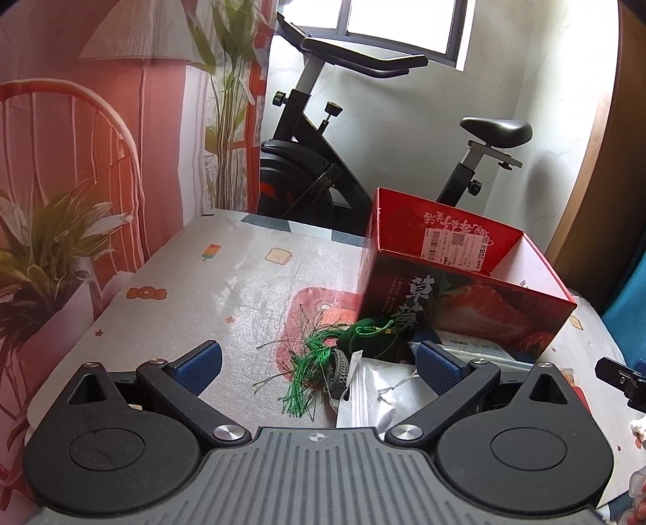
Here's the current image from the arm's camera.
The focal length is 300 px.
Seen from the camera, the green tassel near (x=311, y=363) lies at a depth of 338 millimetres.
Out of the exercise bike near (x=323, y=161) and the surface at (x=312, y=53), the one further from the camera is the exercise bike near (x=323, y=161).
distance from the red strawberry box near (x=464, y=299) to the printed curtain near (x=81, y=161) is roughly 481 millimetres
